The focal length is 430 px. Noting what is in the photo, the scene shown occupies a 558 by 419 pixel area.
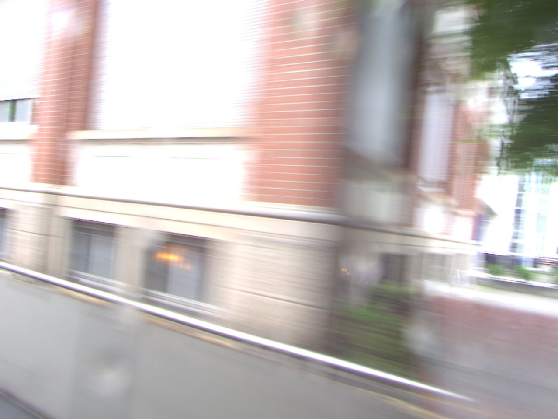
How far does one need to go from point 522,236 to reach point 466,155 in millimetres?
17259

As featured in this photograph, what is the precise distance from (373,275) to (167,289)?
2853 mm

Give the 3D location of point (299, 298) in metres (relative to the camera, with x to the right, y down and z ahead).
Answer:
(0.20, 0.82, 4.08)

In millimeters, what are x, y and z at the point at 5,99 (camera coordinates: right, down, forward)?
(-5149, -1983, 8272)

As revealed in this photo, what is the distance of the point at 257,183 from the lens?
463cm

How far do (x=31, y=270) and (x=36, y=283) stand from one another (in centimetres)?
21

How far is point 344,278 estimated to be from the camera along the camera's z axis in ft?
15.0

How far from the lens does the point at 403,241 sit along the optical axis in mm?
6991

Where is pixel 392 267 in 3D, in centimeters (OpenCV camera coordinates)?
(188, 94, 710)

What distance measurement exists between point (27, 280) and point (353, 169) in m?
5.15

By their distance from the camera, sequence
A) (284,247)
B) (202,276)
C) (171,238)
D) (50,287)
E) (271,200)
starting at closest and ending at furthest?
(284,247) → (271,200) → (202,276) → (171,238) → (50,287)

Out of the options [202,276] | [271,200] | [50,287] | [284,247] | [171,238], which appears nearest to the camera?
[284,247]

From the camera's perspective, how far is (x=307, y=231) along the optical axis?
412cm

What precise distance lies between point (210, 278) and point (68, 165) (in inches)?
124

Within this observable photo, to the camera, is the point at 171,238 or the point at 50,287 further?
the point at 50,287

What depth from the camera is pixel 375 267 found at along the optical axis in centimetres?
609

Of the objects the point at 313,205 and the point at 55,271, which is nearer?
the point at 313,205

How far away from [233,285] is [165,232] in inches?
51.2

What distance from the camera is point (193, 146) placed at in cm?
541

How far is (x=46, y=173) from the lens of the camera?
21.9 ft

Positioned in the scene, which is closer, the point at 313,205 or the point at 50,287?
the point at 313,205

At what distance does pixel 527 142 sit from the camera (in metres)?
4.34

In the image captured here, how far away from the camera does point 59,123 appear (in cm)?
668
